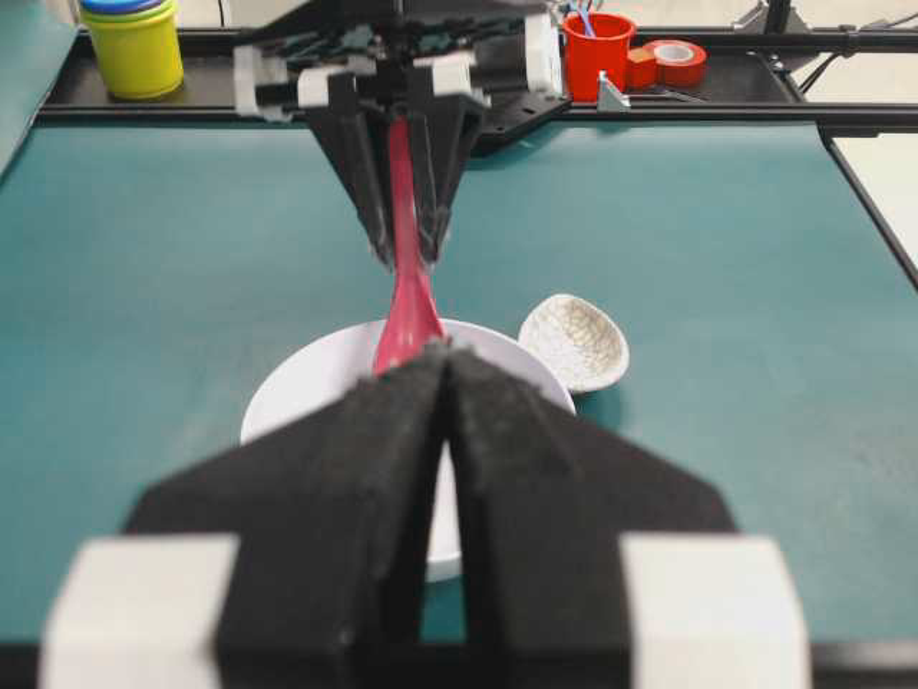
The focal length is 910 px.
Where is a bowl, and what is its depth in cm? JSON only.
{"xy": [289, 395], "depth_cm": 48.1}
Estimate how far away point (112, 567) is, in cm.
6.2
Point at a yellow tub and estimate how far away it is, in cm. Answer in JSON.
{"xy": [134, 43], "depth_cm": 79.6}
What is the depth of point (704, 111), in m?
0.789
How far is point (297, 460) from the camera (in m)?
0.075
